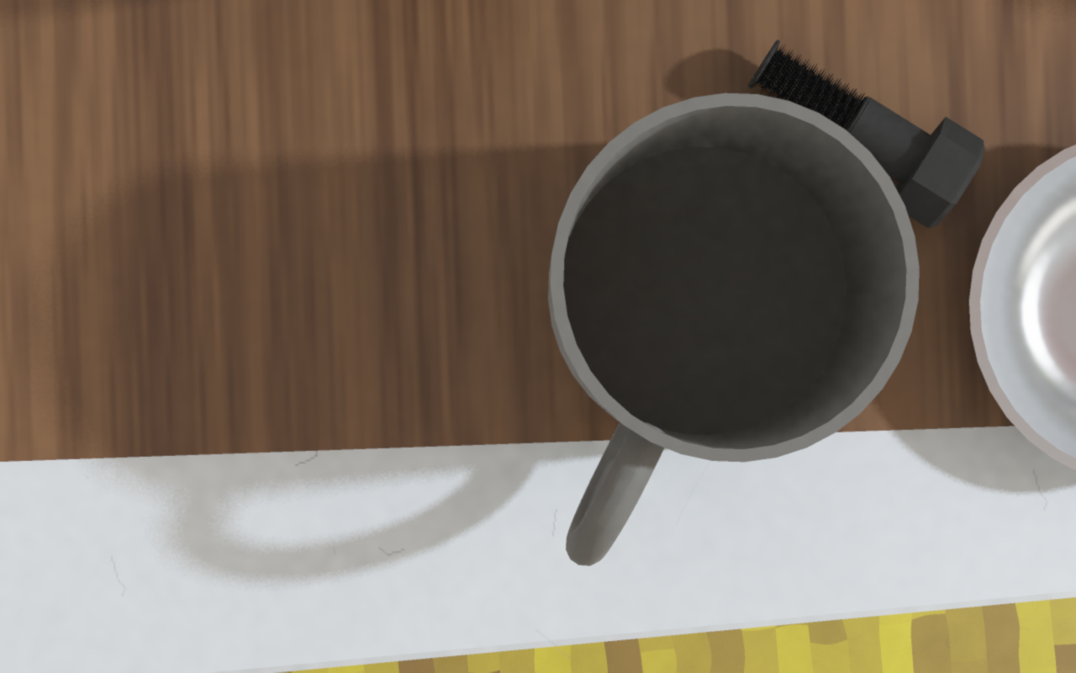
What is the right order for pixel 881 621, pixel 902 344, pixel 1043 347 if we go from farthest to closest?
pixel 881 621
pixel 1043 347
pixel 902 344

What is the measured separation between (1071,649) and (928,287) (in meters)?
0.835

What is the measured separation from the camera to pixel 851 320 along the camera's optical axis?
58.9 cm

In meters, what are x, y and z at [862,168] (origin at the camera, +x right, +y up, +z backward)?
(0.077, 0.040, -0.513)

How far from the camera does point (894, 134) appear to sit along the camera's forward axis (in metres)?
0.590

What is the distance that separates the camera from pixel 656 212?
606mm

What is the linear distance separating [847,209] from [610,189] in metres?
0.073

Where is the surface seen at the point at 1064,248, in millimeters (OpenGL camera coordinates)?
(147, 25, -606)

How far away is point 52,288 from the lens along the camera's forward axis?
2.000 feet

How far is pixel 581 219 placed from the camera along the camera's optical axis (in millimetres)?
606

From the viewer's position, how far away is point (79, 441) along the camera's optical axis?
1.999 ft

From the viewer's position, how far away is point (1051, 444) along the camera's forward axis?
0.586 metres

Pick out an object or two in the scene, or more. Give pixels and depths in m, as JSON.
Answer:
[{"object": "mug", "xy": [726, 291], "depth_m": 0.606}]

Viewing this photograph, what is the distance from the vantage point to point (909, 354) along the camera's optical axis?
610 millimetres

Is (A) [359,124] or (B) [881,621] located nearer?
(A) [359,124]

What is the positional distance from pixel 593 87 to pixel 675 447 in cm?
14.2

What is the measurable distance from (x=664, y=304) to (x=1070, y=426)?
11.7cm
